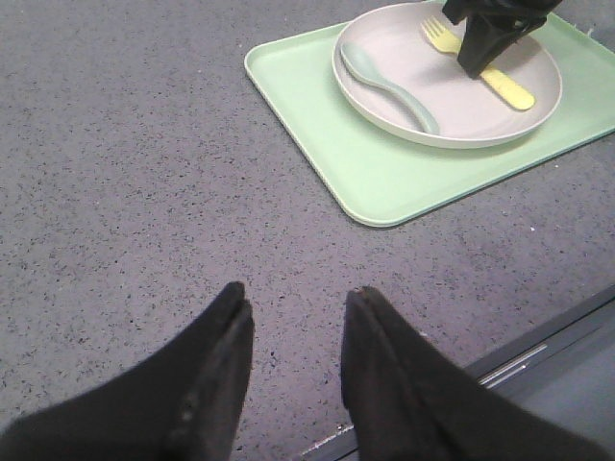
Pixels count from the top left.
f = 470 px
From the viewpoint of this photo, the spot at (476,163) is 42.1 cm away.
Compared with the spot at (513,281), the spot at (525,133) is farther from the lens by 6.9 cm.
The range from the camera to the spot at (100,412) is 6.5 cm.
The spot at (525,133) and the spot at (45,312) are 40.9 cm apart.
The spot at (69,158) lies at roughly 41.8 cm from the camera.
